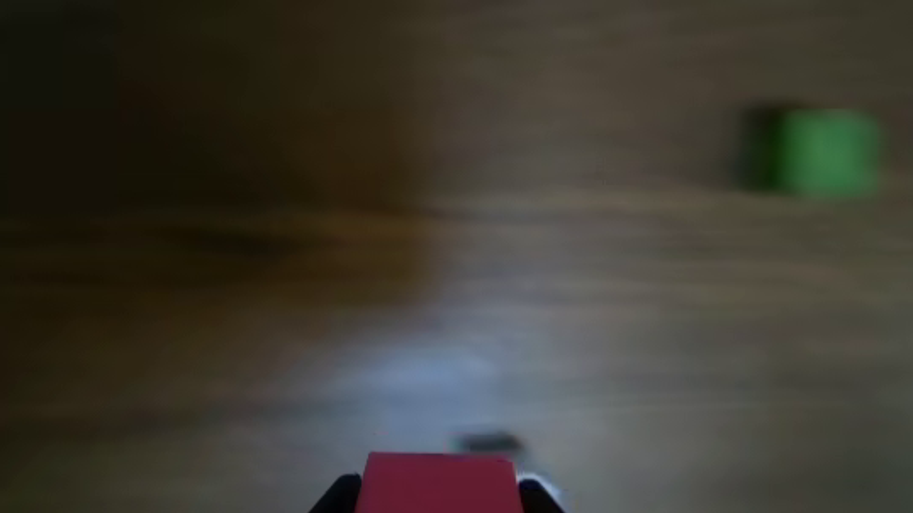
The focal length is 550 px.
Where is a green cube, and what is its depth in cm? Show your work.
Position in the image: (825, 163)
Edges: (824, 109), (824, 196)
Size in the image = 196 − 109 = 87 px
Real size ≈ 3.0 cm
Depth = focal length × real size ÷ size in the image = 550 × 3.0 ÷ 87 = 19.0 cm
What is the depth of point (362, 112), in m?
0.196
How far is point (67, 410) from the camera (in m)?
0.201
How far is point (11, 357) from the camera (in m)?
0.196
